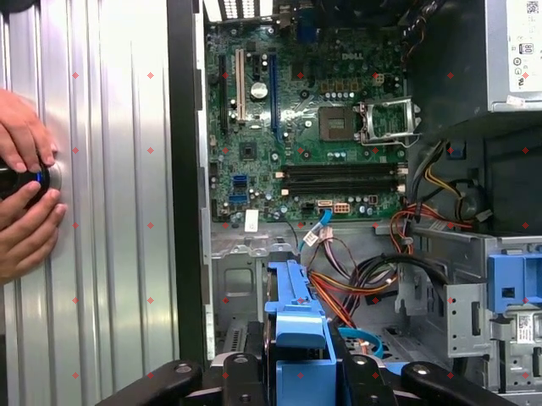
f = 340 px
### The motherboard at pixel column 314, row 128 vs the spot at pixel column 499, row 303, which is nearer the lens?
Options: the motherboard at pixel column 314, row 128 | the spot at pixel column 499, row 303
the spot at pixel column 499, row 303

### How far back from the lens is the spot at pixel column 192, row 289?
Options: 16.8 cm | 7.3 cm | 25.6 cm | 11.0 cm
25.6 cm

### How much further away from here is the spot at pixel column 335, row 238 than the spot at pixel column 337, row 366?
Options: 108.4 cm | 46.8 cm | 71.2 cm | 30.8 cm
30.8 cm

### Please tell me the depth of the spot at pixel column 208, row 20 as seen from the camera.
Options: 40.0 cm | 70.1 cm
40.0 cm

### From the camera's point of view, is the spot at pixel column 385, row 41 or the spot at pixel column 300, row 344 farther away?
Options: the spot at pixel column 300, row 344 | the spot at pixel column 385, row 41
the spot at pixel column 385, row 41

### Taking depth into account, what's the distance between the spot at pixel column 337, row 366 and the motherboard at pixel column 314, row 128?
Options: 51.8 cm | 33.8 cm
33.8 cm

